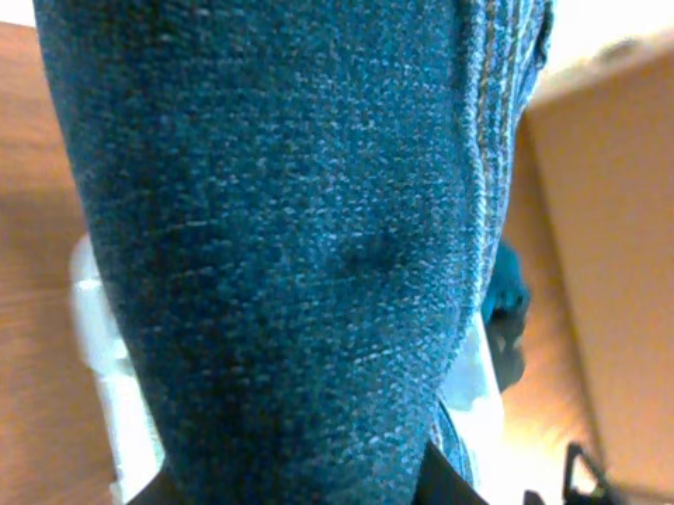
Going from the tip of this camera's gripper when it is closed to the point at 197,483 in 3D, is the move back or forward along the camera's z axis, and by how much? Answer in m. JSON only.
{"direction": "back", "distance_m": 0.036}

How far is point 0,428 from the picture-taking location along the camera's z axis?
0.321m

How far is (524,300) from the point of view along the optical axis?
69.5 cm

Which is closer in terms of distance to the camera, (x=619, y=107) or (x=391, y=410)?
(x=391, y=410)

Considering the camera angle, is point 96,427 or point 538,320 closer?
point 96,427

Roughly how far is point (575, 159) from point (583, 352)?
1.358ft

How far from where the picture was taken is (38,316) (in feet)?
1.144

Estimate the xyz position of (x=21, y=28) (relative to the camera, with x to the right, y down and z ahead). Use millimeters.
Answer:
(-271, -193, 374)

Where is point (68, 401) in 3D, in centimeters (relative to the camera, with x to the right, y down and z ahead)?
(-21.6, 12.0, 35.2)

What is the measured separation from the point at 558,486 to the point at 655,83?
758 millimetres

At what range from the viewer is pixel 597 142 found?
36.98 inches

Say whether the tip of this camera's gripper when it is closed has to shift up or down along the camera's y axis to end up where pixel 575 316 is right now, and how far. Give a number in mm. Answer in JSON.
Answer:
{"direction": "down", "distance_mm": 104}

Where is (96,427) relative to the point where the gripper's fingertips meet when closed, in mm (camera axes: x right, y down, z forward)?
(-193, 110, 268)

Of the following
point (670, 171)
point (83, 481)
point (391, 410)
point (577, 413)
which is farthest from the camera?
point (577, 413)

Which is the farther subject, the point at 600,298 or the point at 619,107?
the point at 600,298

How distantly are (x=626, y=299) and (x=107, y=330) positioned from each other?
3.140ft

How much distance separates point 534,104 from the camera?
1016 millimetres

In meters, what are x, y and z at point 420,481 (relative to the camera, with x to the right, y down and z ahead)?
(0.011, 0.030, 0.061)

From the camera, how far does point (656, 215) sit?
88.4 cm

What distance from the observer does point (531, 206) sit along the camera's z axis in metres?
0.962

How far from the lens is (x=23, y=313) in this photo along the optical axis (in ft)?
1.121

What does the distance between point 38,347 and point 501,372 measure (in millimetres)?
589

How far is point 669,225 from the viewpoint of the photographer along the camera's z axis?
34.38 inches

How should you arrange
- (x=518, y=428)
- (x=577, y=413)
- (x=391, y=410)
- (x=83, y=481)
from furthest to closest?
(x=577, y=413) → (x=518, y=428) → (x=83, y=481) → (x=391, y=410)

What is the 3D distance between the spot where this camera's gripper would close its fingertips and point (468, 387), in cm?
46.7

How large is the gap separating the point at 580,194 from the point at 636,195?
10.0cm

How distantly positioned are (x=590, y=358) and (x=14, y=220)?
1058 mm
